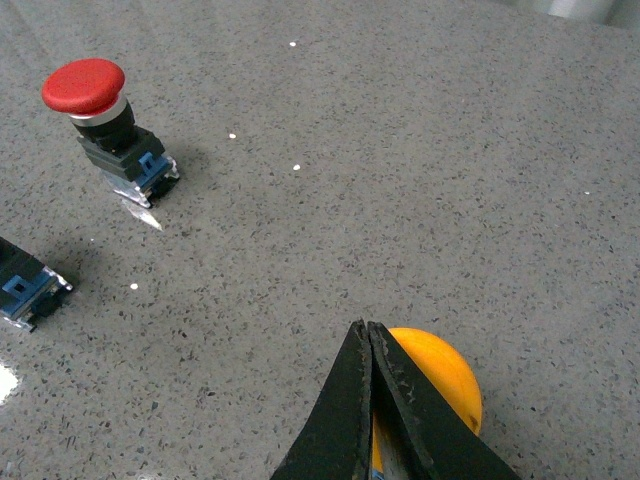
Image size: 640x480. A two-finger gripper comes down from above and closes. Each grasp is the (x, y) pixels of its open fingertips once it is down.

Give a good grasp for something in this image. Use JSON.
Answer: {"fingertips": [[54, 151], [161, 103]]}

